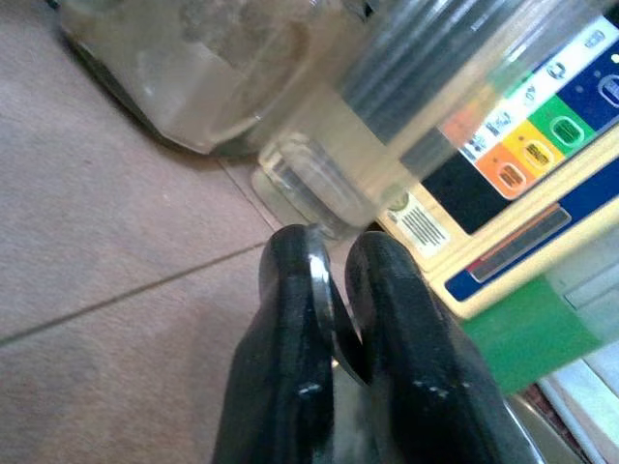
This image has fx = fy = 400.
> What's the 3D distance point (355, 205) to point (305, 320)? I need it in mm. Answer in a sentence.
The actual distance between point (355, 205) and point (305, 320) is close to 185 millimeters.
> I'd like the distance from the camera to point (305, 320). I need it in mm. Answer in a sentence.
Point (305, 320) is at a depth of 65 millimeters.
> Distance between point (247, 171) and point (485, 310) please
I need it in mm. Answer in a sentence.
Point (485, 310) lies at a distance from point (247, 171) of about 191 millimeters.
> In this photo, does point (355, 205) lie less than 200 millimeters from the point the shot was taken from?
no
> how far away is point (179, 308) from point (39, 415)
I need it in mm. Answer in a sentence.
Measured point to point, point (39, 415) and point (179, 308) are 55 millimeters apart.
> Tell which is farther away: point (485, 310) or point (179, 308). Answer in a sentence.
Of point (485, 310) and point (179, 308), the one sitting further away is point (485, 310).
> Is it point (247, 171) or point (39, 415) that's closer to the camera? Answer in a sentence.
From the camera's viewpoint, the closer of point (247, 171) and point (39, 415) is point (39, 415).
